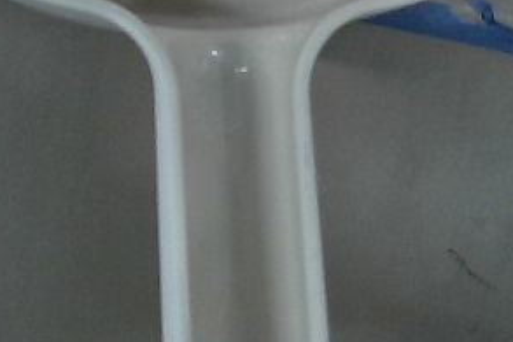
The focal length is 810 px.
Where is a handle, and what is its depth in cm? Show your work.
Location: (244, 321)
Endpoints: (163, 310), (324, 303)
Apparent span = √((324 − 163)² + (310 − 303)²) = 161 px
Actual span ≈ 3.0 cm
Distance from the camera = focal length × actual span ÷ apparent span = 810 × 3.0 ÷ 161 = 15.1 cm
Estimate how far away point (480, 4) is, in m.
0.24
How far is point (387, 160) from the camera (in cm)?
23.7
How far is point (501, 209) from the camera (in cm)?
23.6
